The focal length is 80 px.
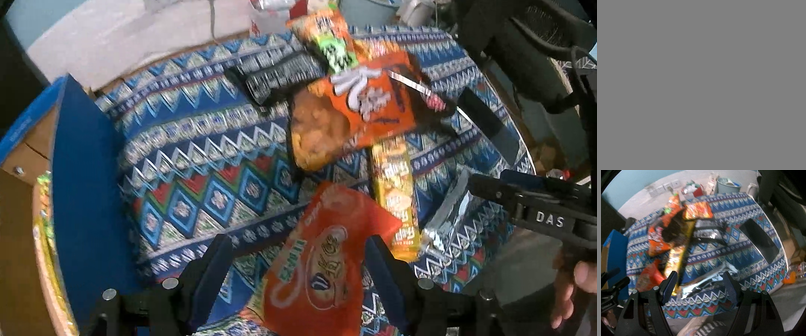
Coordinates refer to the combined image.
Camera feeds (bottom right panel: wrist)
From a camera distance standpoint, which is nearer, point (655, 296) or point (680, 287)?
point (655, 296)

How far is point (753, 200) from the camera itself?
0.23 metres

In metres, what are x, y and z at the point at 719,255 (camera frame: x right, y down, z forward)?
(0.053, 0.009, 0.216)

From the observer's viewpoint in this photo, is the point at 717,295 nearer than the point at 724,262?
Yes

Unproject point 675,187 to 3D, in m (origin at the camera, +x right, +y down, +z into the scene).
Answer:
(-0.252, -0.664, 0.565)

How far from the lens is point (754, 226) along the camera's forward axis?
210 millimetres

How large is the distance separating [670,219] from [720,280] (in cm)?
18.3

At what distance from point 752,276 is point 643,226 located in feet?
1.46

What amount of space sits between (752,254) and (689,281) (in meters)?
0.19

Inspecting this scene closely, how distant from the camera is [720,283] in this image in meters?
0.18

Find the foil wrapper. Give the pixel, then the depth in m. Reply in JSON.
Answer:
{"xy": [710, 278], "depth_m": 0.170}

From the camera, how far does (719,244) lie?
8.97 inches

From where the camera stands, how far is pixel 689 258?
226 millimetres

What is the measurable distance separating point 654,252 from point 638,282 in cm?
10.6

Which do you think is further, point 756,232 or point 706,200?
point 706,200

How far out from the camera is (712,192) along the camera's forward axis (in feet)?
1.96

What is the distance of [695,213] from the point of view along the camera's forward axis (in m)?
0.23

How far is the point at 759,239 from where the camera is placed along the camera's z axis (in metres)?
0.20
